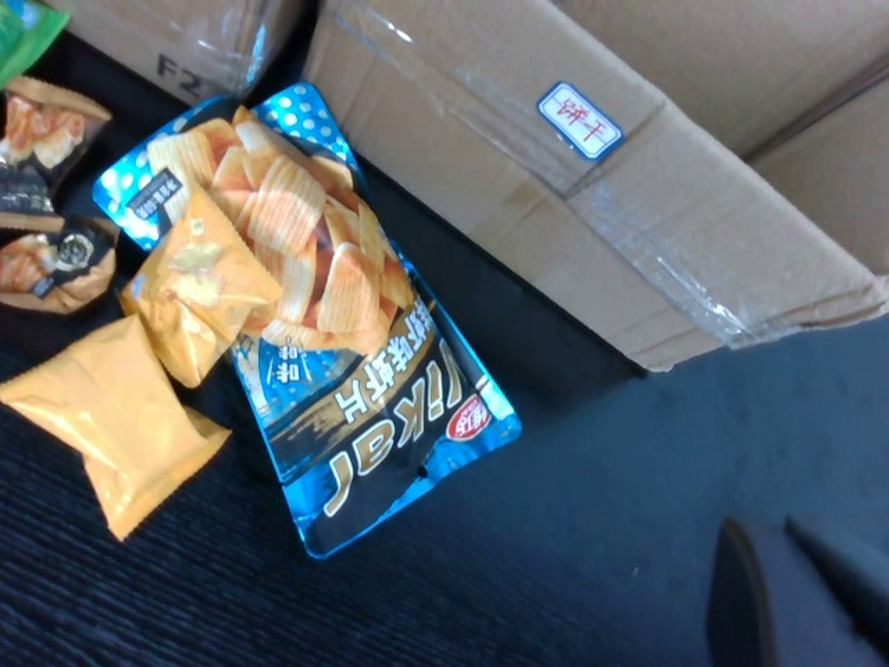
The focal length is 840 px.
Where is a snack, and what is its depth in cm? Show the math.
Position in the image: (57, 270)
Edges: (57, 313), (59, 218)
Apparent size = sqrt((59 - 57)^2 + (313 - 218)^2) = 95 px
True size ≈ 4.7 cm
Depth = focal length * true size / apparent size = 840 * 4.7 / 95 = 41.6 cm
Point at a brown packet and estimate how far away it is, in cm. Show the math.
Position in the image: (103, 396)
Edges: (63, 352), (177, 487)
Apparent size = sqrt((177 - 63)^2 + (487 - 352)^2) = 177 px
True size ≈ 8.4 cm
Depth = focal length * true size / apparent size = 840 * 8.4 / 177 = 39.9 cm
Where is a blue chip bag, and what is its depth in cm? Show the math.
Position in the image: (371, 396)
Edges: (185, 114), (420, 495)
Apparent size = sqrt((420 - 185)^2 + (495 - 114)^2) = 448 px
True size ≈ 22.7 cm
Depth = focal length * true size / apparent size = 840 * 22.7 / 448 = 42.6 cm
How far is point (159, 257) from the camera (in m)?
0.412
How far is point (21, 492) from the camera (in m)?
0.399
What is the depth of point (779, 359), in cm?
59.8
